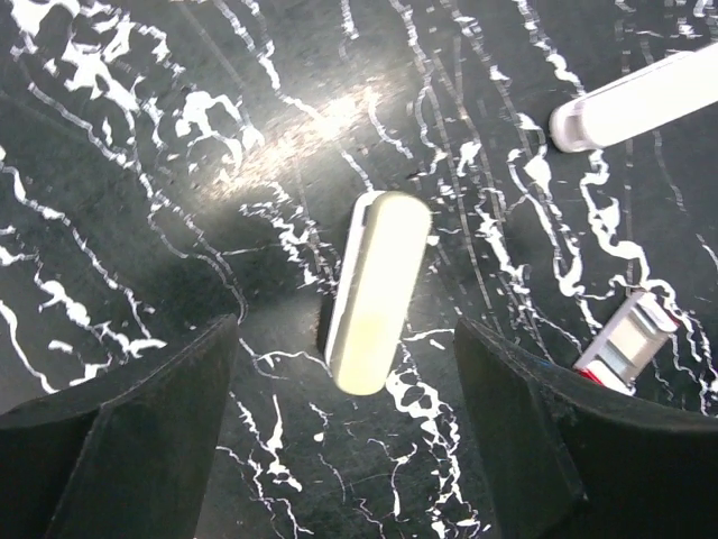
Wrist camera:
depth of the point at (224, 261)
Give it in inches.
Looks like 9.4 in.
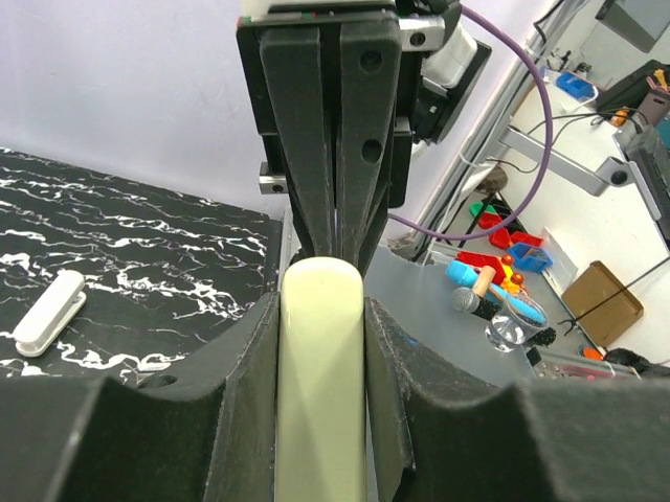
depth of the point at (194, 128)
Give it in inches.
Looks like 29.7 in.
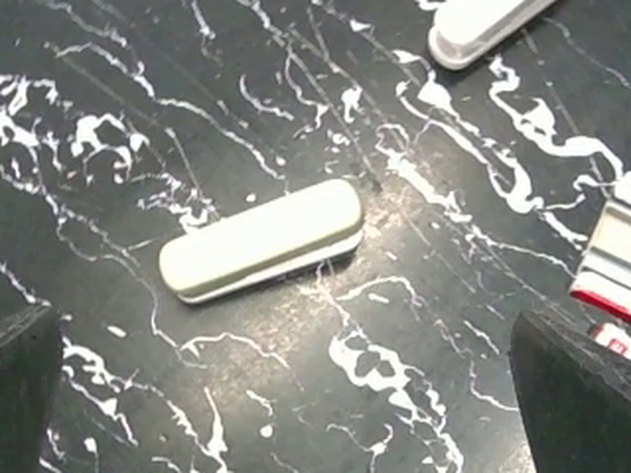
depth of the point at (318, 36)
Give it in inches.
Looks like 18.0 in.
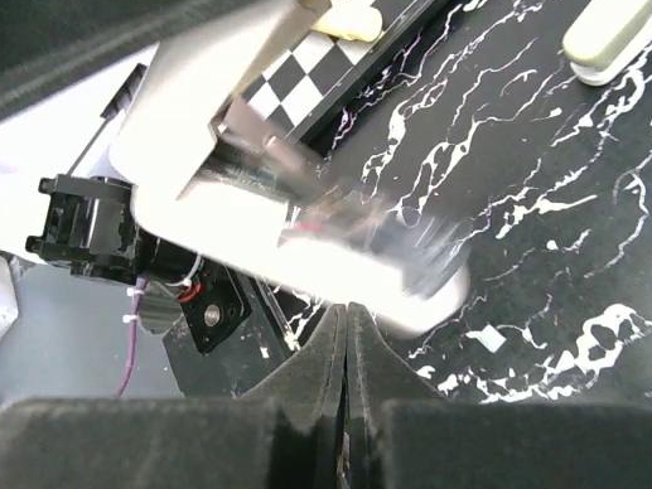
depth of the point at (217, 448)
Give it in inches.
Looks like 1.3 in.
